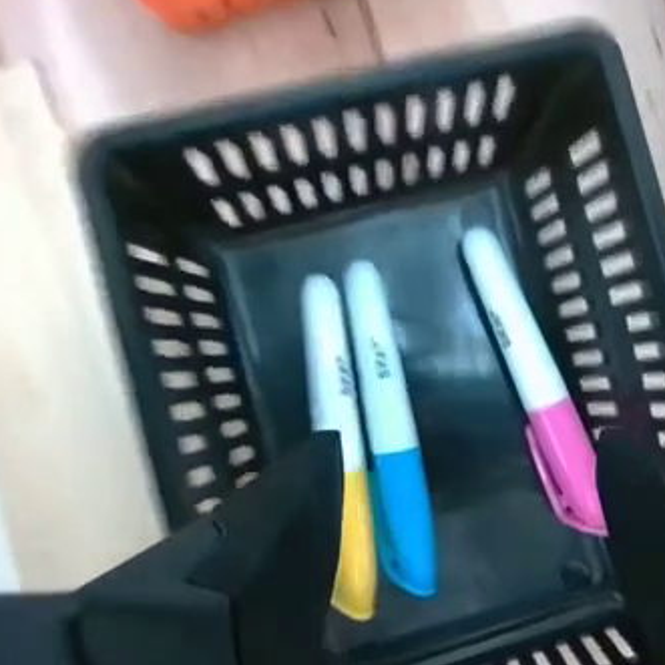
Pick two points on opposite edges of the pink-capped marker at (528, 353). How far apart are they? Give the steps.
Real size ≈ 8.6 cm
Edges: (486, 229), (589, 533)
Size in the image = √((589 - 486)² + (533 - 229)²) = 321 px
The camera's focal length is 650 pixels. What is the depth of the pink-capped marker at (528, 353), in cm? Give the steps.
Distance = focal length × real size / size in the image = 650 × 8.6 / 321 = 17.4 cm
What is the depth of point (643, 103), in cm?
19.2
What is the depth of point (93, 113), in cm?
17.7
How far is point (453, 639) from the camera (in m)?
0.17
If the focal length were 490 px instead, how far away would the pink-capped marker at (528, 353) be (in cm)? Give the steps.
Distance = focal length × real size / size in the image = 490 × 8.6 / 321 = 13.1 cm
